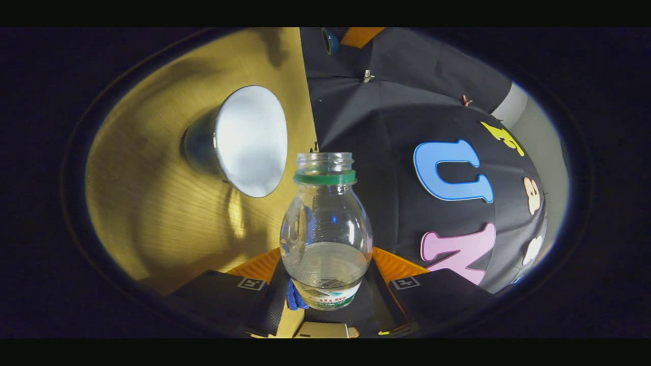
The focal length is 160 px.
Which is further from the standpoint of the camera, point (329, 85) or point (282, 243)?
point (329, 85)

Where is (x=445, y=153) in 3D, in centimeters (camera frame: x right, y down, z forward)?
(47.5, -18.9, 43.8)

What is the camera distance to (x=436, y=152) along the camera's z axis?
45.0cm

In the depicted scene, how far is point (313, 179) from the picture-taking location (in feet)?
0.284

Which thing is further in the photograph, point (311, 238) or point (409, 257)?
point (409, 257)

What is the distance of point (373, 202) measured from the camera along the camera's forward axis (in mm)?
516

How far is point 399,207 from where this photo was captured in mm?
467

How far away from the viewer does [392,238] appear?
43.5cm

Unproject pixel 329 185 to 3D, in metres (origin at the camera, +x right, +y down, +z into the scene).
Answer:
(0.002, -0.006, 0.089)

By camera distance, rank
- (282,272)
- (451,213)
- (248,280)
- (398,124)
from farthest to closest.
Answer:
(398,124) → (451,213) → (282,272) → (248,280)

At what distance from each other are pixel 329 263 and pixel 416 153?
1.847 ft

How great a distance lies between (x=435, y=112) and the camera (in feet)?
1.458

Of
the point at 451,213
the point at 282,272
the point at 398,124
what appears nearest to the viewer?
the point at 282,272

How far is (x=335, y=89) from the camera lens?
1.735ft

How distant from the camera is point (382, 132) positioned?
0.525m

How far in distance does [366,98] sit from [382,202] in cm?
49.5

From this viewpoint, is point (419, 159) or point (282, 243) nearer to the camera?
point (282, 243)

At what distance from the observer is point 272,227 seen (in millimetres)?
231

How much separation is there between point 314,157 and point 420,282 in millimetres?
110

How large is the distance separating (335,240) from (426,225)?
0.459m

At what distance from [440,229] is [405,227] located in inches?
5.20

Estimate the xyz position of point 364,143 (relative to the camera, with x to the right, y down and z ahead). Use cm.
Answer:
(15.0, -22.7, 54.9)

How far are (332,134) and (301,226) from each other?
567 millimetres
